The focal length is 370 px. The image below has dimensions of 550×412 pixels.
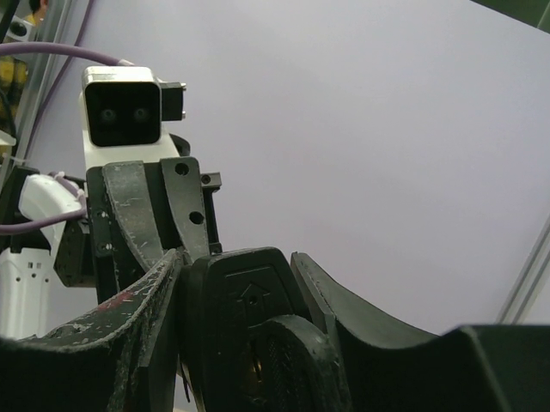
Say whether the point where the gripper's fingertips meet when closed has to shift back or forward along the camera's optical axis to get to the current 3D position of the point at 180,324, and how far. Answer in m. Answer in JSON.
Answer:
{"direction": "back", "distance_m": 0.033}

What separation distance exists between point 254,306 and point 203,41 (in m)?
0.66

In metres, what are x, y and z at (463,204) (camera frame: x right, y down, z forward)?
(0.368, -0.002, 0.744)

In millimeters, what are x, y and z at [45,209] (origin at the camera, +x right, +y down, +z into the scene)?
(-269, 4, 418)

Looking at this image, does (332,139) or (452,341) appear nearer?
(452,341)

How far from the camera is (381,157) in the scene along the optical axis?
717mm

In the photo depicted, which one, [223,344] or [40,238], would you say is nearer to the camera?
[223,344]

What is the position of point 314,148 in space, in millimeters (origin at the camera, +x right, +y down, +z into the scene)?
(74, -109, 706)

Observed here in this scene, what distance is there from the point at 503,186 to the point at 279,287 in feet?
2.56

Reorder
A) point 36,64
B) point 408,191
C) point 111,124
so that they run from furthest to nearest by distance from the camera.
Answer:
point 408,191 → point 36,64 → point 111,124

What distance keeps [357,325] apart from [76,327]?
5.8 centimetres

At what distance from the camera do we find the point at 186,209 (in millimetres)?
196

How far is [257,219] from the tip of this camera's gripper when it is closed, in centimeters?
57.7

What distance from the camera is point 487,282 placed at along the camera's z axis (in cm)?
77.8

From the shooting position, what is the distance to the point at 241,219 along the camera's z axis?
2.372 ft

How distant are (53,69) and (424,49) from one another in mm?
663

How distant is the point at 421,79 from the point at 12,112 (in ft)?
2.43

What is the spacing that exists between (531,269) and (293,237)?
47.6 centimetres

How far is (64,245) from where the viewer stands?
0.32 metres

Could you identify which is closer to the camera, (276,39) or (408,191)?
(276,39)

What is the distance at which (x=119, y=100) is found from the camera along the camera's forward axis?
0.657 feet

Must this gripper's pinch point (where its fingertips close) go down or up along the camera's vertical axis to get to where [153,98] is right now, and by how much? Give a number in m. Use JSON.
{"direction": "up", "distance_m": 0.083}

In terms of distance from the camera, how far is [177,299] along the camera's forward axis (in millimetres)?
113

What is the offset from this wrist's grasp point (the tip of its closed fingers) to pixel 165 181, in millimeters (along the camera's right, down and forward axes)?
(-48, -35, 51)

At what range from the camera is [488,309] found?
31.09 inches

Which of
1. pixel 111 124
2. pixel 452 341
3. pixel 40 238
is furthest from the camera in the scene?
pixel 40 238

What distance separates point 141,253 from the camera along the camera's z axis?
178 mm
